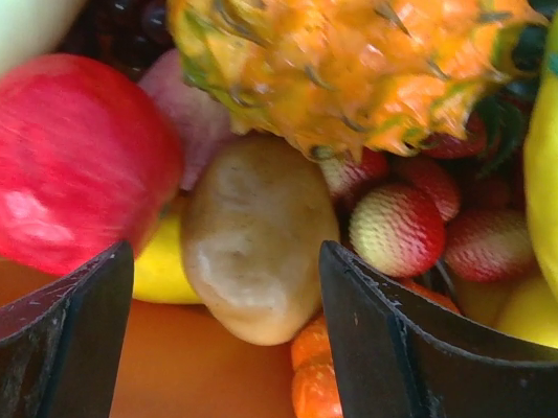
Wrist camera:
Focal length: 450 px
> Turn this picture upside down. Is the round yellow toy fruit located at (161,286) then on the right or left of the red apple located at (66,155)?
Left.
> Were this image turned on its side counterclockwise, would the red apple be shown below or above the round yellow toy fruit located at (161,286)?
Below.
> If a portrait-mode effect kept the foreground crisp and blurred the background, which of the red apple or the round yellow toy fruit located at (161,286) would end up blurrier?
The round yellow toy fruit.
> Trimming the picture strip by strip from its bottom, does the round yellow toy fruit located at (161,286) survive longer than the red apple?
No.
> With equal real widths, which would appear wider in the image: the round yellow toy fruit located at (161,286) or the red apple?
The red apple.
